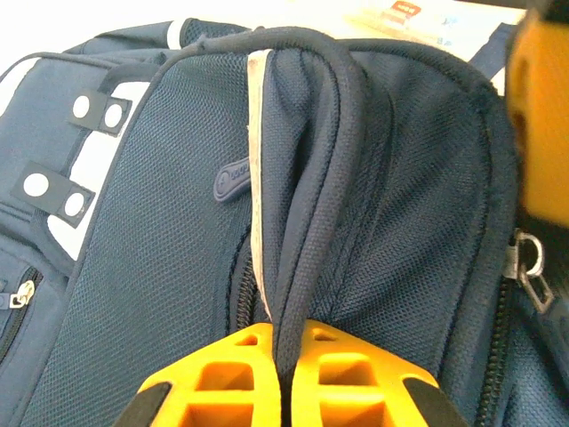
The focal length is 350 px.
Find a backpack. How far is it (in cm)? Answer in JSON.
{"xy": [148, 205], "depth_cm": 12.5}
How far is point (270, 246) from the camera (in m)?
0.088
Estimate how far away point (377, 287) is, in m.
0.091
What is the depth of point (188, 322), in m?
0.116
